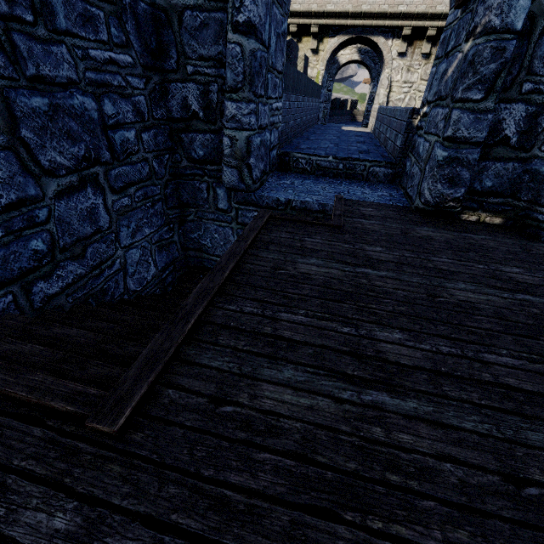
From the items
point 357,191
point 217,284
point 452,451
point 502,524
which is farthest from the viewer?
point 357,191

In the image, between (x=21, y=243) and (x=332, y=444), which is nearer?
(x=332, y=444)

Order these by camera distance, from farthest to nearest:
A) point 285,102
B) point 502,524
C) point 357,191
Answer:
point 285,102
point 357,191
point 502,524

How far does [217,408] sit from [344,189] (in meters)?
5.05

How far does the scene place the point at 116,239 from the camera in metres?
4.06

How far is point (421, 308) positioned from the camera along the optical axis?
238 centimetres

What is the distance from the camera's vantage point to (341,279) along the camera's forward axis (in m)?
2.72

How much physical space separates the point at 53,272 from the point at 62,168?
119 cm

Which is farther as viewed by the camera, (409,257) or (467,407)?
(409,257)

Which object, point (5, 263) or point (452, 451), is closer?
point (452, 451)

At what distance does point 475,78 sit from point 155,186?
15.9ft

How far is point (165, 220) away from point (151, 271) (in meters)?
1.00

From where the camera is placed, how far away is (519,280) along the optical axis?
2.89 m

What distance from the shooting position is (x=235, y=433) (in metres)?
1.41

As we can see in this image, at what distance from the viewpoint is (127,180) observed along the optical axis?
13.3 ft

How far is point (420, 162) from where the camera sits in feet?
15.5

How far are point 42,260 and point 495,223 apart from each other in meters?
6.27

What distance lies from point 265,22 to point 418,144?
326 centimetres

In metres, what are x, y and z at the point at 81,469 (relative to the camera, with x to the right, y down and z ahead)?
(-0.87, 0.90, 1.24)

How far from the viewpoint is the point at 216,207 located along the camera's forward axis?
17.5 feet

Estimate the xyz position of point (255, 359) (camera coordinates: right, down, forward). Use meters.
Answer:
(-0.11, 0.59, 1.81)

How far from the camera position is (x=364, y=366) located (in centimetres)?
181

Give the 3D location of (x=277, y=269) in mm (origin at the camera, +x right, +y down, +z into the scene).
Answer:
(57, -31, 2797)
